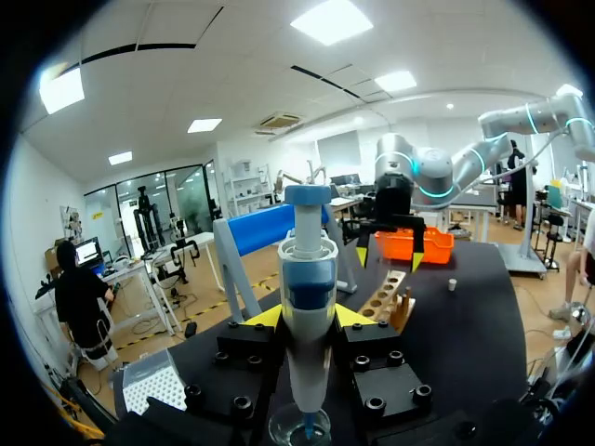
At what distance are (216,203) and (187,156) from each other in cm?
181.7

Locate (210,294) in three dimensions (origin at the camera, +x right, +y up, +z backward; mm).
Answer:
(-1182, -766, -2154)

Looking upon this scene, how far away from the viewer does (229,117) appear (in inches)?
124.42

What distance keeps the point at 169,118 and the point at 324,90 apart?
8.745 feet

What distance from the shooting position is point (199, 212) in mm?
5459

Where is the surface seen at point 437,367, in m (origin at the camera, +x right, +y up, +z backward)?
(0.224, -0.232, -0.221)

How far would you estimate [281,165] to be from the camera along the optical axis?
18.962 feet

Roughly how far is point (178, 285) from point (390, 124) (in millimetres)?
6070

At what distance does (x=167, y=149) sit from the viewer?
364.0cm

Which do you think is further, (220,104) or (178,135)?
(178,135)

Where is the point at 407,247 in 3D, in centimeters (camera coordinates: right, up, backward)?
(34.9, -5.3, -61.7)

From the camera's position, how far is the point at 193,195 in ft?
17.334

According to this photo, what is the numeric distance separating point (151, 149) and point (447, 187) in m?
5.120

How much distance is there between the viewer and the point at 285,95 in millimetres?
2720

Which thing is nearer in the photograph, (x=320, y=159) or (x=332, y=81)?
(x=332, y=81)

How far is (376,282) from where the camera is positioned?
1.800ft

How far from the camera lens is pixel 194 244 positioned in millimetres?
1535

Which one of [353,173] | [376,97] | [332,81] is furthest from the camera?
[353,173]

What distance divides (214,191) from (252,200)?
5.400ft

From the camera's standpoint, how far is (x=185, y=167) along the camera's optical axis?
498.1 centimetres

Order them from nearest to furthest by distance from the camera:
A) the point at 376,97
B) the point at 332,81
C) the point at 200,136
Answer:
the point at 332,81 → the point at 376,97 → the point at 200,136

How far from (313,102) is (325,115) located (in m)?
0.914

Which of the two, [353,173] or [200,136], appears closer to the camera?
[200,136]
